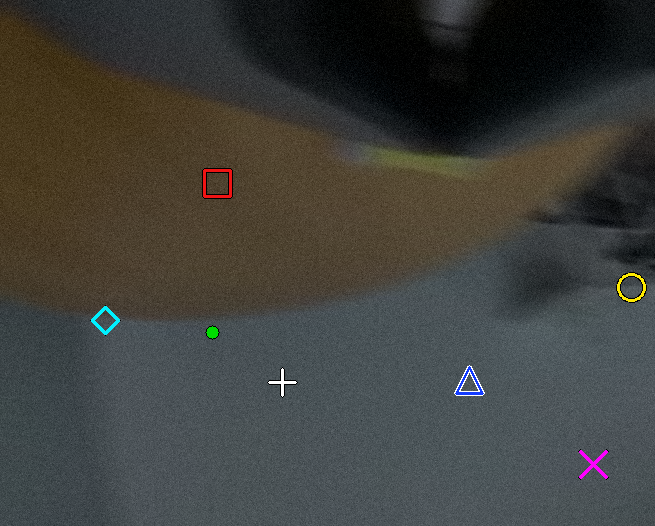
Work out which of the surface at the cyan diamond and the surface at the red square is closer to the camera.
surface at the red square
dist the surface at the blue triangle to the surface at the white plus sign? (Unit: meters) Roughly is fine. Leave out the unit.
0.9
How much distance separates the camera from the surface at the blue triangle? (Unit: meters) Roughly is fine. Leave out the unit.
1.7
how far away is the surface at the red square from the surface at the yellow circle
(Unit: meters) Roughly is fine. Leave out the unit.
2.0
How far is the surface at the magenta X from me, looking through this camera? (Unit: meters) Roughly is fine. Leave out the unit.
1.7
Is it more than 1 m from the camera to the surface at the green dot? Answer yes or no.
yes
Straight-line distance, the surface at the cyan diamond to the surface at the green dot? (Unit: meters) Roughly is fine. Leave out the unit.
0.4
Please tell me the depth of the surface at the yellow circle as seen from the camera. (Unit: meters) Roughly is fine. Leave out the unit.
1.5
